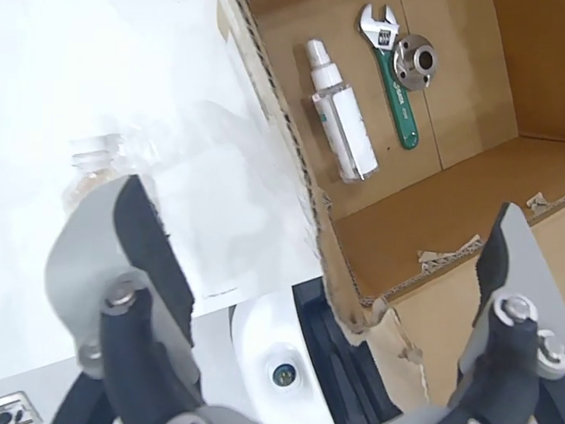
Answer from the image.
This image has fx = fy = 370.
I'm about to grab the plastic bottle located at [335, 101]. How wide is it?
The plastic bottle located at [335, 101] has a width of 3.9 cm.

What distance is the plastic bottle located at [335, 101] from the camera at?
Measured from the camera, the plastic bottle located at [335, 101] is 35.5 cm away.

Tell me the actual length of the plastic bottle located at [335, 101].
The length of the plastic bottle located at [335, 101] is about 14.3 cm.

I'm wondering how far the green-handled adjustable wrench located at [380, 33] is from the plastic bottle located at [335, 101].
A string stretched from the plastic bottle located at [335, 101] to the green-handled adjustable wrench located at [380, 33] would measure 9.8 cm.

